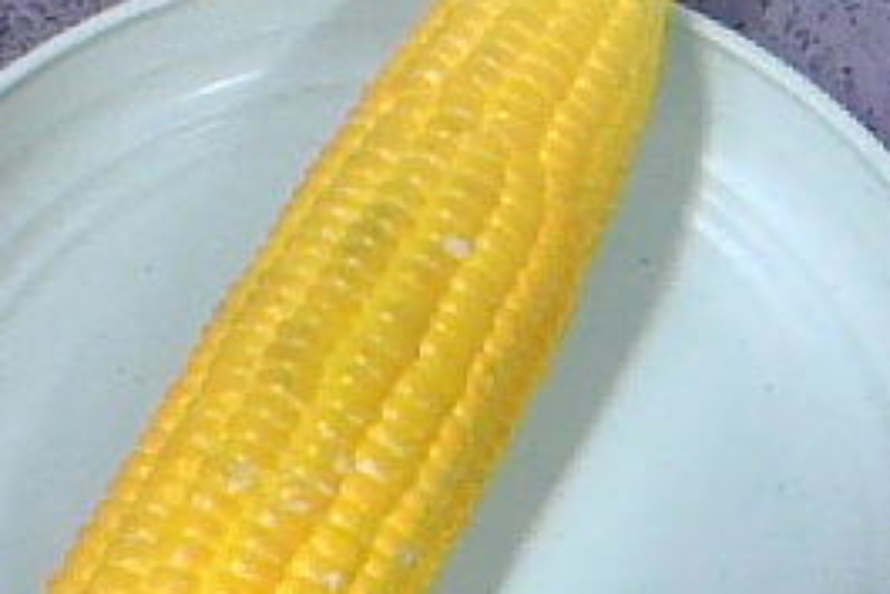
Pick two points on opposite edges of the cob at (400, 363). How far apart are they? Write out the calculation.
Physical size ≈ 4.5 cm
Endpoints: (245, 272), (511, 429)
Apparent size = √((511 - 245)² + (429 - 272)²) = 309 px
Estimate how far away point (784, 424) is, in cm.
27.6
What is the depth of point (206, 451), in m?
0.225
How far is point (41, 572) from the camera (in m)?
0.268
